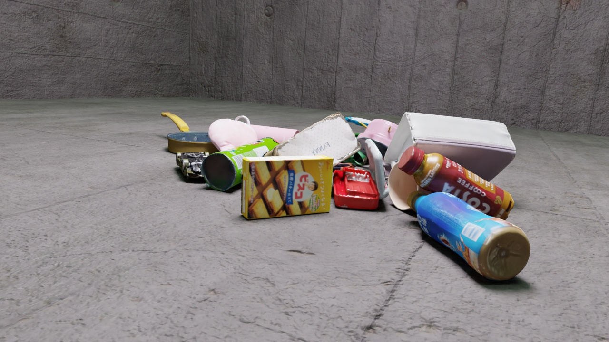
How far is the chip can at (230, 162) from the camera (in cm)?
86.1
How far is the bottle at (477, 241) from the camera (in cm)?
56.4
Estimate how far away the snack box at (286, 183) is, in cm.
65.4
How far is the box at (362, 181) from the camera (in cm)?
78.9
